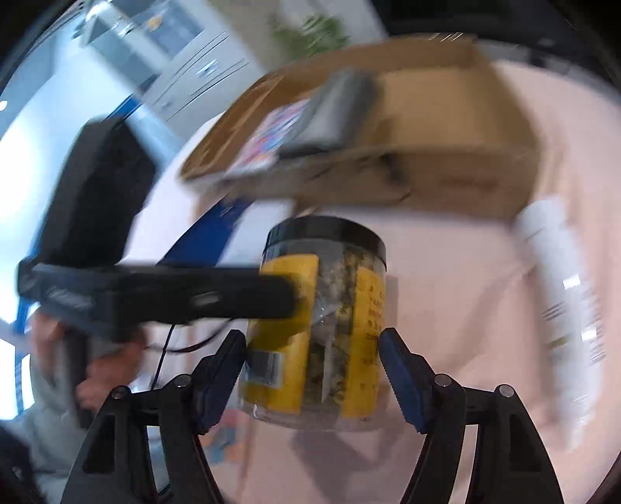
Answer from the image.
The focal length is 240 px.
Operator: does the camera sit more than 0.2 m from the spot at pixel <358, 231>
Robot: No.
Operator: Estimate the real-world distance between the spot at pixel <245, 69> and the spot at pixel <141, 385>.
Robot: Roughly 1.01 m.
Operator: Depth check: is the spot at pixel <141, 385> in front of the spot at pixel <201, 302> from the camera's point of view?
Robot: No.
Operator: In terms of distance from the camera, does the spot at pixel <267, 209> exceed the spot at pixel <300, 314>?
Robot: Yes.
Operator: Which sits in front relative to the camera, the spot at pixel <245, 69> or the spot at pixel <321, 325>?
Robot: The spot at pixel <321, 325>.
